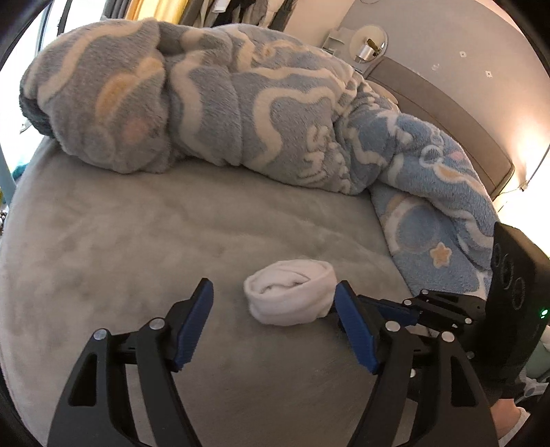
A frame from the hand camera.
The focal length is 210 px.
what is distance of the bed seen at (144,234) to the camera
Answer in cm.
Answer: 14.0 centimetres
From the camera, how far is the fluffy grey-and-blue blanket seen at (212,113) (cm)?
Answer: 16.5 centimetres
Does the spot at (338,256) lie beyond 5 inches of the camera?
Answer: Yes
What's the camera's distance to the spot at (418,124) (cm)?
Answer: 22.0 centimetres
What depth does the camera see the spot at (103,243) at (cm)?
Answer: 11.6 centimetres
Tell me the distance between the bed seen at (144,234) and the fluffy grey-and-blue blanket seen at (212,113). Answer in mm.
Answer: 118 millimetres
